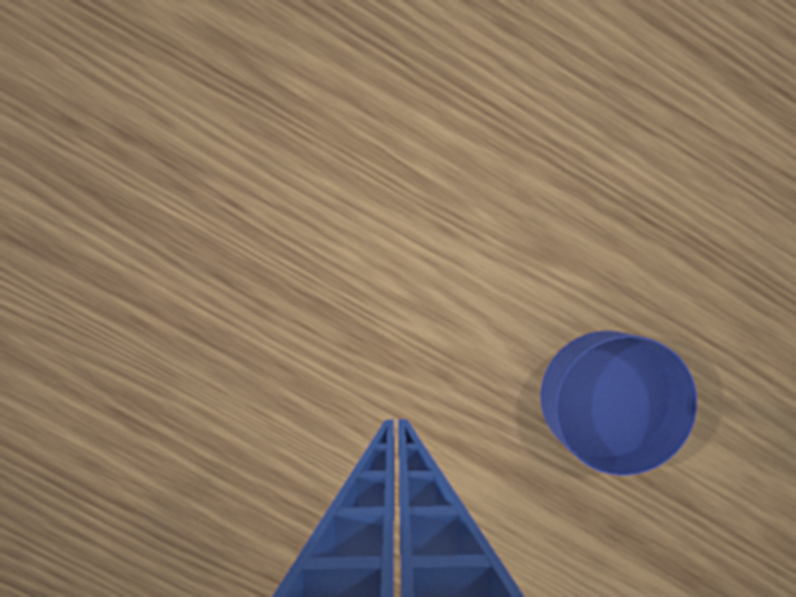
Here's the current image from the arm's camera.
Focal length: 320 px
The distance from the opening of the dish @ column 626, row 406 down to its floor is 1.8cm.
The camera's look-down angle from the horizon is 87°.
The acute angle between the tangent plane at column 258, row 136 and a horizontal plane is 0°.
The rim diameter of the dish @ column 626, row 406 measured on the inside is 8.3cm.
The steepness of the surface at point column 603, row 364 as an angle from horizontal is 0°.
